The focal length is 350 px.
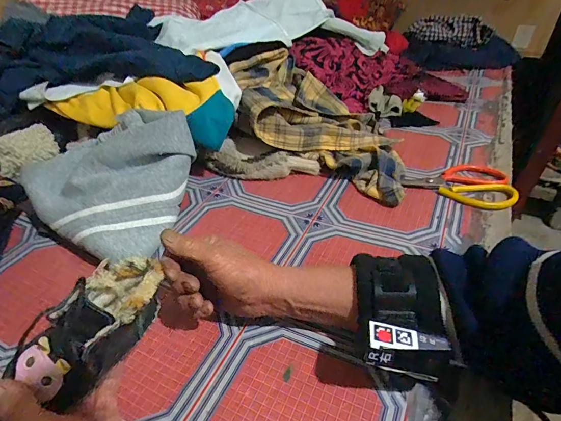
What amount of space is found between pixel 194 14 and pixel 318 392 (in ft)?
3.706

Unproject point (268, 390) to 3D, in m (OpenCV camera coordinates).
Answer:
(-0.010, 0.161, 0.316)

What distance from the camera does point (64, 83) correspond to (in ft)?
2.159

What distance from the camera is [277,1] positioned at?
2.663 feet

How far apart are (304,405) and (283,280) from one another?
0.354 ft

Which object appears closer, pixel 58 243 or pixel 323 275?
pixel 323 275

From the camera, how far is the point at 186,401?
12.30 inches

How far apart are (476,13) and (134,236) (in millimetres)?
1272

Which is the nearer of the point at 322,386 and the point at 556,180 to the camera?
the point at 322,386

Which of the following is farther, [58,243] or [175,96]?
[175,96]

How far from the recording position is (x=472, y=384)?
28.7cm

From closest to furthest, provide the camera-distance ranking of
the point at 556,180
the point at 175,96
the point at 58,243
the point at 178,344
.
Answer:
1. the point at 178,344
2. the point at 58,243
3. the point at 175,96
4. the point at 556,180

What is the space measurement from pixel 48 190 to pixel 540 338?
58.8 cm

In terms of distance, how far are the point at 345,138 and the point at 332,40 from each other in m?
0.345

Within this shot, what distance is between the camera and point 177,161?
1.624ft

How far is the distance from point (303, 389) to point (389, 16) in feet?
4.270

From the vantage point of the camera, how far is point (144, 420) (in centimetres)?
30.0

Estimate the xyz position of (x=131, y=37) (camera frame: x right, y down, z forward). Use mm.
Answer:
(-289, -335, 684)

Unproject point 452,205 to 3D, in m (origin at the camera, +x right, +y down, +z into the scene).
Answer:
(0.243, -0.007, 0.497)

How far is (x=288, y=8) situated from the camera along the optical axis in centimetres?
82.3

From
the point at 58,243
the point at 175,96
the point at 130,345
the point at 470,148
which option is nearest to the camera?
the point at 130,345

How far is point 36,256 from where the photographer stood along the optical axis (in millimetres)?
462

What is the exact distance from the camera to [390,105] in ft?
2.463
